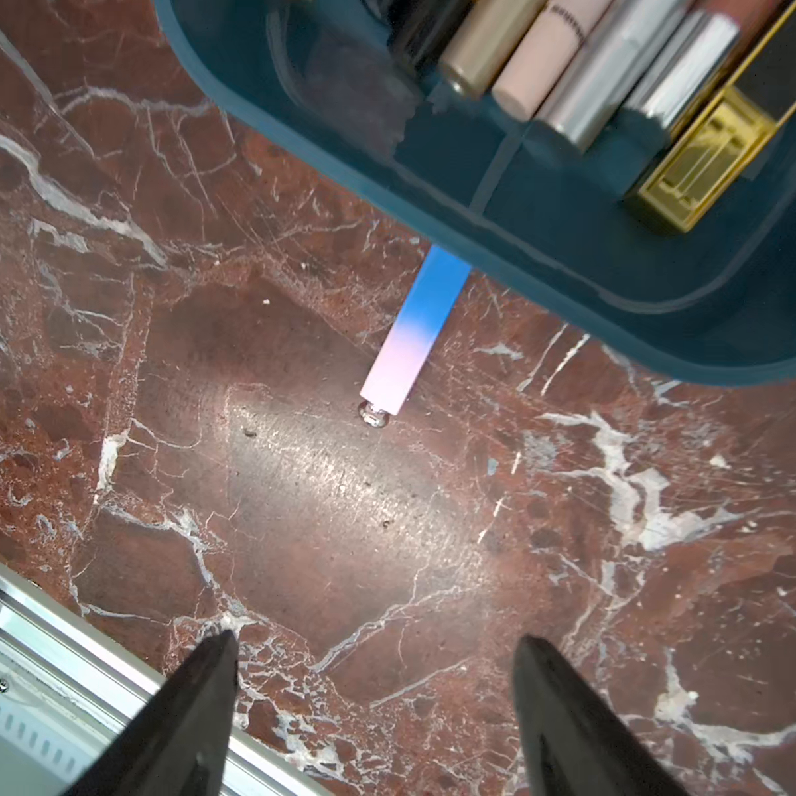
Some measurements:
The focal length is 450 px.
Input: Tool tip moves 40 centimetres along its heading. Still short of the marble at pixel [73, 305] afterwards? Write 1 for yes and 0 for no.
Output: 0
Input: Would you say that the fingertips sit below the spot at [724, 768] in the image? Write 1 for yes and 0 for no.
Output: 0
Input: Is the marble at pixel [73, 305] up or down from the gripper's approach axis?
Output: up
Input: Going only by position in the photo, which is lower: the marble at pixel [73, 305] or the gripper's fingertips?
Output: the gripper's fingertips
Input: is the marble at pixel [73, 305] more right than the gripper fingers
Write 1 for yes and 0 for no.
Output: 0
